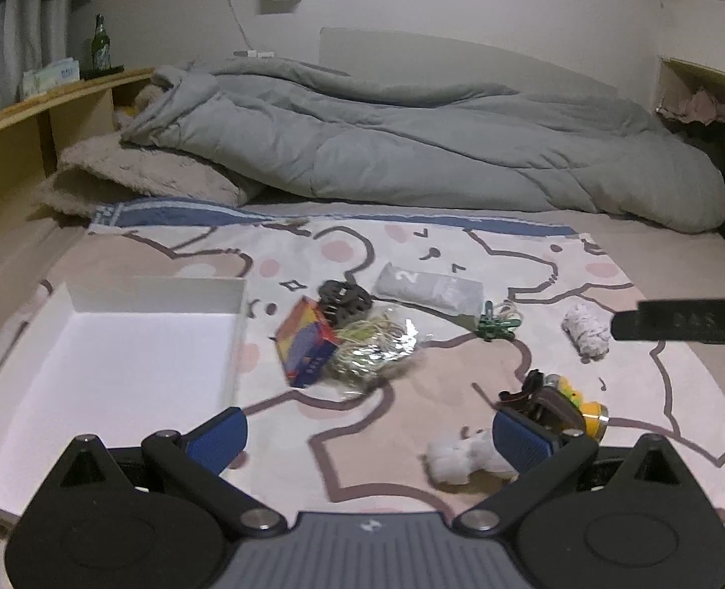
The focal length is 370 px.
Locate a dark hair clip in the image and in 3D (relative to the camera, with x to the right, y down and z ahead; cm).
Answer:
[344,299], at (-2.0, 0.6, 41.5)

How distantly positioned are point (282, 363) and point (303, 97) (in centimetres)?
70.7

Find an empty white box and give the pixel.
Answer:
(96, 359)

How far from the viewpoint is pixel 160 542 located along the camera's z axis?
0.149 ft

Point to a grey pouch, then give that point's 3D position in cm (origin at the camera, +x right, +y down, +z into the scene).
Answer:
(428, 287), at (8.3, -0.9, 46.7)

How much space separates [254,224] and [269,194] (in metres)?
0.233

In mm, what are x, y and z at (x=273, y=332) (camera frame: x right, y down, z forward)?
(-104, 44, 426)

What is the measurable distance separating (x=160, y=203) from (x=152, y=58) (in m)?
0.845

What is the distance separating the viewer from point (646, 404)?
1.091 feet

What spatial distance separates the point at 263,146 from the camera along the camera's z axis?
68.0 cm

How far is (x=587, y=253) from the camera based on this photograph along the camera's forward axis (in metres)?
0.600

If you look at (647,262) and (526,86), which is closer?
(647,262)

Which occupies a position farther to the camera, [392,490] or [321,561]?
[392,490]

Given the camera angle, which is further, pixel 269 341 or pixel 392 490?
pixel 269 341

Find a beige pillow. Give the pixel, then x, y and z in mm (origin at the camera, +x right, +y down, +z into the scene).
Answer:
[136, 185], at (-426, -215, 591)

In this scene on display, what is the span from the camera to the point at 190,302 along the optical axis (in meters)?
0.431

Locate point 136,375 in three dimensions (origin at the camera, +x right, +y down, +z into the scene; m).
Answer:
(-0.244, 0.083, 0.341)

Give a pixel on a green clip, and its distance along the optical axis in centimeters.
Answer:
(495, 327), 42.5 centimeters

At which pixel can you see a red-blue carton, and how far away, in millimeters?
(307, 349), 353 millimeters

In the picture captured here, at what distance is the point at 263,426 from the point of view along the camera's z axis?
312 mm

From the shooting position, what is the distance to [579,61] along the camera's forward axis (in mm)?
1044

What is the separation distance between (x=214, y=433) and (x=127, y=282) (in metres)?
0.391

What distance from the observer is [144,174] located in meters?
0.597
